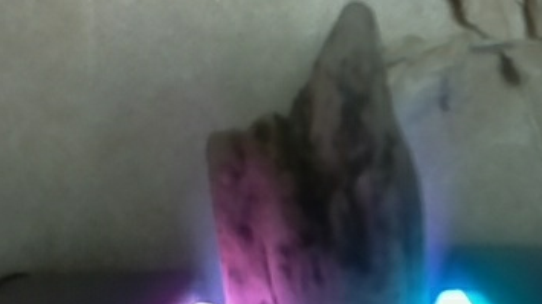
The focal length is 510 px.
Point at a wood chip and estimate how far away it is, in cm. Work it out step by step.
Location: (321, 252)
Endpoints: (219, 257), (423, 240)
Span in the image = √((423 - 219)² + (257 - 240)²) = 205 px
Real span ≈ 2.5 cm
Distance from the camera = focal length × real span / span in the image = 510 × 2.5 / 205 = 6.2 cm
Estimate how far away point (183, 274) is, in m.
0.062
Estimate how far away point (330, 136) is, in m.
0.059
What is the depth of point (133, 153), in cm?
6.1
